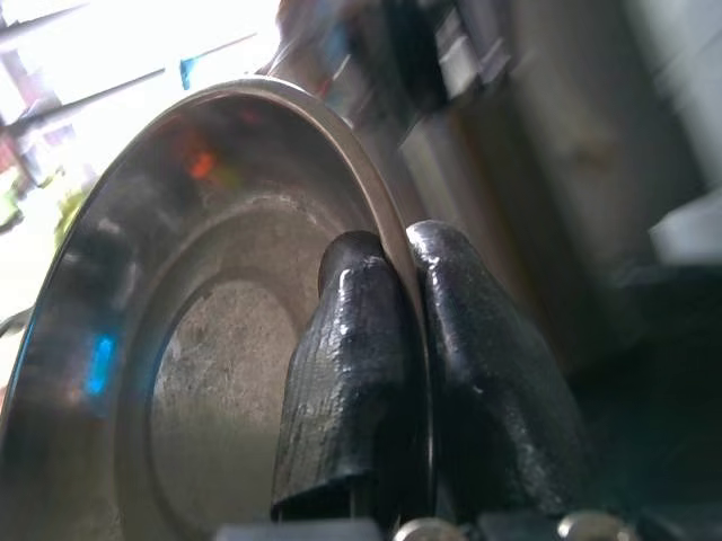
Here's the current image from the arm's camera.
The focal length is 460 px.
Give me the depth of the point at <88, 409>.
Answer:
0.177 m.
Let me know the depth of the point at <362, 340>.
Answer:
0.060 m.
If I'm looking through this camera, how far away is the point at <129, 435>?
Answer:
0.174 m.
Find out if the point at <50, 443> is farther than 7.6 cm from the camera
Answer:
Yes.
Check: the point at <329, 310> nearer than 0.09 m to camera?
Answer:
Yes.
